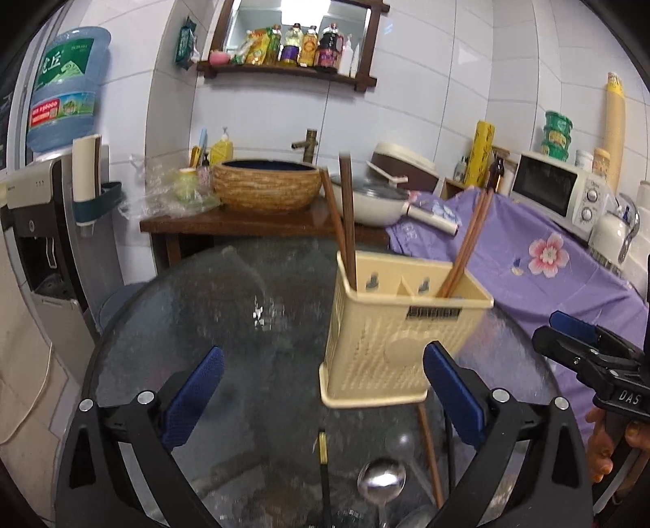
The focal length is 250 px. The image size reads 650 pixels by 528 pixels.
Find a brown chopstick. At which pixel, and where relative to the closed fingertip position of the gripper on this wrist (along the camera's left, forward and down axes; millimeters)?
(429, 447), offset (-112, 71, 152)

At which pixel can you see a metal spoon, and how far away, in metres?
(382, 481), 0.160 metres

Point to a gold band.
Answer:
(323,447)

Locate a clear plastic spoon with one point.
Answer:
(400, 443)

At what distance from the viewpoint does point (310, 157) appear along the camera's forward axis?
0.955 metres

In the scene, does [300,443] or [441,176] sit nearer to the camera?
[300,443]

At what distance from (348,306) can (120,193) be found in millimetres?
790

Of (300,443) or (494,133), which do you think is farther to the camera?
(494,133)

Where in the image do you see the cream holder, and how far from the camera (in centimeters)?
(402, 325), 18.8 centimeters

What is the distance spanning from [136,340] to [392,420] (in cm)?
34.9

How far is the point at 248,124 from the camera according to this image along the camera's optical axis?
903mm

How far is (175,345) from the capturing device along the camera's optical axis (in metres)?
0.282

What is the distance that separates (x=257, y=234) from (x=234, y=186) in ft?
0.528

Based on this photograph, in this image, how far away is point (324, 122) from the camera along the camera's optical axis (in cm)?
95.4

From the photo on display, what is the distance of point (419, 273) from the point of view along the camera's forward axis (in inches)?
9.69

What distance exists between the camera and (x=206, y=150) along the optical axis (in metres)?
0.906

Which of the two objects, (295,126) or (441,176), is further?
(441,176)

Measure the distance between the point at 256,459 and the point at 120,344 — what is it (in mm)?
244

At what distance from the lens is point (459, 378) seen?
0.077 m

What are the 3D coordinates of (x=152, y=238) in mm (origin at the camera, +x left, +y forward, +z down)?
(581, 694, -119)

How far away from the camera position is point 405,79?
87.0 centimetres

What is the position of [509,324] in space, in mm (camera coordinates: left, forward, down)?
(-410, 432, 114)
